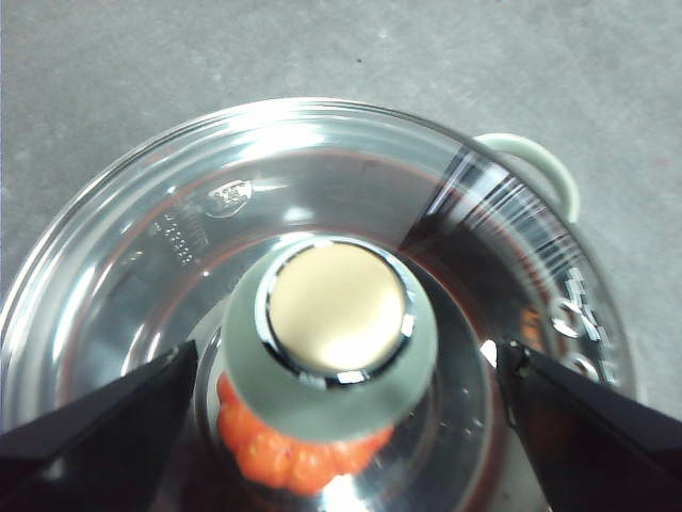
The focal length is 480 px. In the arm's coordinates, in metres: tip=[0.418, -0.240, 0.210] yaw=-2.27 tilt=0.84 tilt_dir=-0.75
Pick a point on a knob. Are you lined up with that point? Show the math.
Knob: at (330, 339)
Where the gripper would land if lowered straight down: (347, 358)
Gap right in the picture ≈ -0.005 m
Gap up in the picture ≈ 0.006 m
Picture right, in the arm's axes = (cos(yaw), sin(yaw)) = (cos(-2.27), sin(-2.27)) = (-0.644, -0.765)
Picture up, in the arm's axes = (-sin(yaw), cos(yaw)) = (0.765, -0.644)
Move = gap right × picture right + gap up × picture up = -0.005 × (-0.644, -0.765) + 0.006 × (0.765, -0.644) = (0.008, 0.000) m
New position = tip + move = (0.418, -0.240) + (0.008, 0.000) = (0.426, -0.240) m
Distance to move = √(0.008² + 0.000²) = 0.008 m
Lined up (within 0.02 m)? 0.008 < 0.02, so yes
